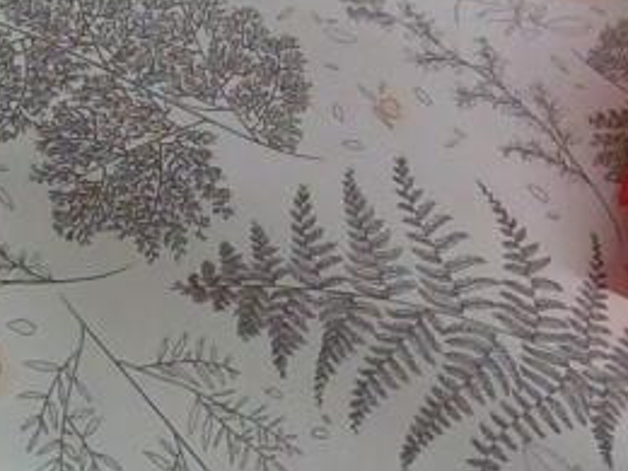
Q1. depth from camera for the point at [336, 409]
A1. 27.6 cm

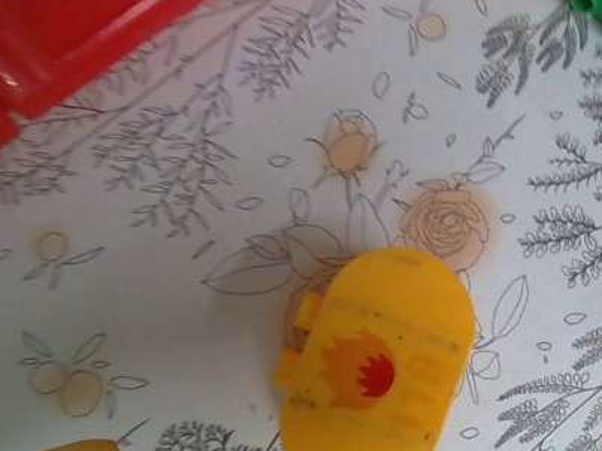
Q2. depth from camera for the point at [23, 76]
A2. 14.2 cm

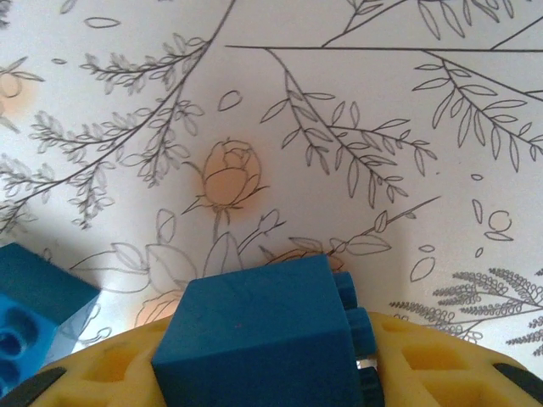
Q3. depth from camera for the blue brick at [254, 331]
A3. 6.9 cm

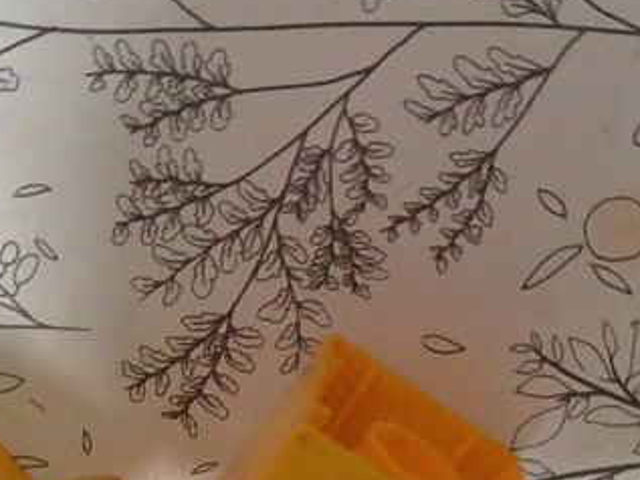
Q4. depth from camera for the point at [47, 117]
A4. 10.6 cm

